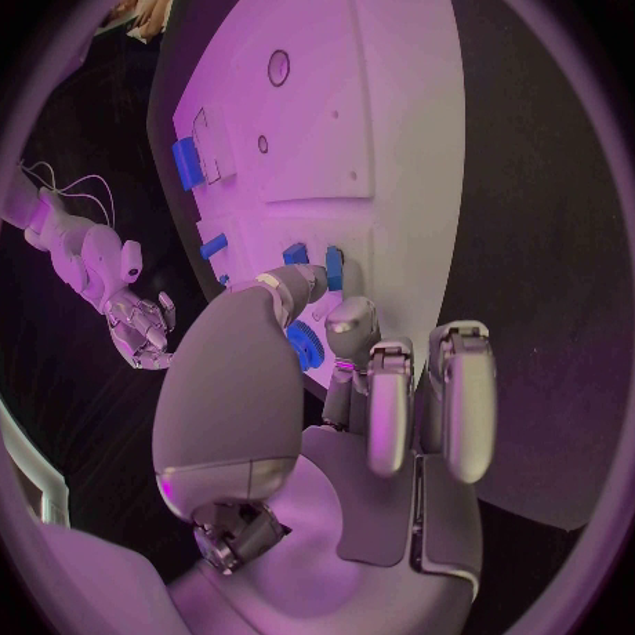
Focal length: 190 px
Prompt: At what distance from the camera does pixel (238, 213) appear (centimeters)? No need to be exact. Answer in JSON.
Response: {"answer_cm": 20}

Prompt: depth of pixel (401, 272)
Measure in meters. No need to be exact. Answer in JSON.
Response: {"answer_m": 0.12}

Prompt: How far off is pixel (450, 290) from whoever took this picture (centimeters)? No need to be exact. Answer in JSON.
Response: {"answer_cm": 11}

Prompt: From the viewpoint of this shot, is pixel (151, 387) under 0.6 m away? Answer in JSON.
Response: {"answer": false}

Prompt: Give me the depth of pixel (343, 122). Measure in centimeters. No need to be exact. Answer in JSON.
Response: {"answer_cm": 9}

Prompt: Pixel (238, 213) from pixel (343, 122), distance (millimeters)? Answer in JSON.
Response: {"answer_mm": 163}

